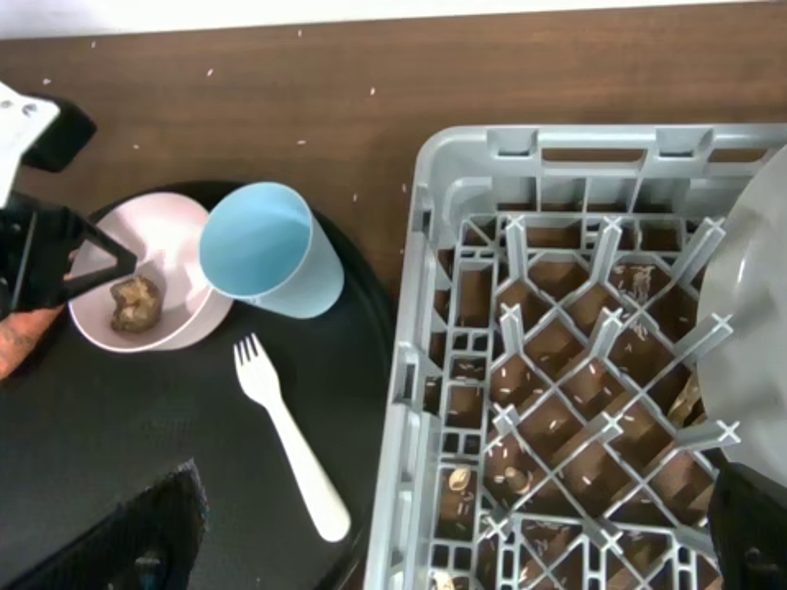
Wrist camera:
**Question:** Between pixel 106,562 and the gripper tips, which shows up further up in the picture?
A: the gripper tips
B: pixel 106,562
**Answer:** A

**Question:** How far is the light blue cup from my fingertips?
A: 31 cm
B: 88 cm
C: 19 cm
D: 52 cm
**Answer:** A

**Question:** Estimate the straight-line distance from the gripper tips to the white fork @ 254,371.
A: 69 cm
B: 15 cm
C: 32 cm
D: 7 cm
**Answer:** C

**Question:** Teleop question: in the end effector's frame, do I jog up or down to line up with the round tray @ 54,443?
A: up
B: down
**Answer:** B

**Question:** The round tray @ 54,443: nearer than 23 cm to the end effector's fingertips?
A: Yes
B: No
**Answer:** B

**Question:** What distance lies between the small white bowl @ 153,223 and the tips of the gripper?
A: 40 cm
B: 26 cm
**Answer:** A

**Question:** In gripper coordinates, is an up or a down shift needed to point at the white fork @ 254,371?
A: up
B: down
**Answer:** B

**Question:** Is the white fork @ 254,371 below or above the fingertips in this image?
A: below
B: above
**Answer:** B

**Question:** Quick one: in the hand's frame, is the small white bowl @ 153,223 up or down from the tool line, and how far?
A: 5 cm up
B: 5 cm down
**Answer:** B

